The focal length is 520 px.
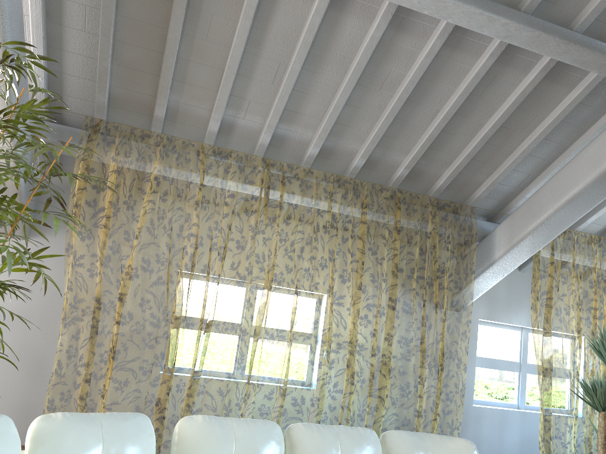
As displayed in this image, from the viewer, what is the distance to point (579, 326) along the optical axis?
1474 centimetres

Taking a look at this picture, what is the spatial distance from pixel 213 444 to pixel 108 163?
898 cm

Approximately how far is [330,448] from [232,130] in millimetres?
2760

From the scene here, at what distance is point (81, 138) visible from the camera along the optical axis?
10090 millimetres

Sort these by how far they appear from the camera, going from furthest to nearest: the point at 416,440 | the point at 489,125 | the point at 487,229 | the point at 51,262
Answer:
the point at 487,229, the point at 51,262, the point at 489,125, the point at 416,440

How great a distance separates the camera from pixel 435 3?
10.3 ft

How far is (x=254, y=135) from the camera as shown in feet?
14.3

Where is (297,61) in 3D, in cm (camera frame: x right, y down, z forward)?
(-4, -117, 370)

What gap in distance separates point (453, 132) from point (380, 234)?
6.06 meters

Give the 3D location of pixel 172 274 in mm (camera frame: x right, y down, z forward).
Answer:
(-2466, 900, 9916)

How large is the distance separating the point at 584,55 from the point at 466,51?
2.47 feet

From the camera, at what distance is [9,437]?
5.74 ft

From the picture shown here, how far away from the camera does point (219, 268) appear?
9.82 metres

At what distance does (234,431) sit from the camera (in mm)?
2183

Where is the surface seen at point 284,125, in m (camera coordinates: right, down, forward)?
(-0.15, -0.83, 4.27)

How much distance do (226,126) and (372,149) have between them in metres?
1.23

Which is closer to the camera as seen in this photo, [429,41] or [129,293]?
[429,41]

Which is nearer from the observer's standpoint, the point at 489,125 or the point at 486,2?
the point at 486,2

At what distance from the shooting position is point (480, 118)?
167 inches

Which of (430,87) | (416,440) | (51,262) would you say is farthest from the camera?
(51,262)

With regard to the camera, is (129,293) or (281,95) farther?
(129,293)

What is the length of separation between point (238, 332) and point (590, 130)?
685 centimetres

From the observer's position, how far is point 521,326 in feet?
19.6
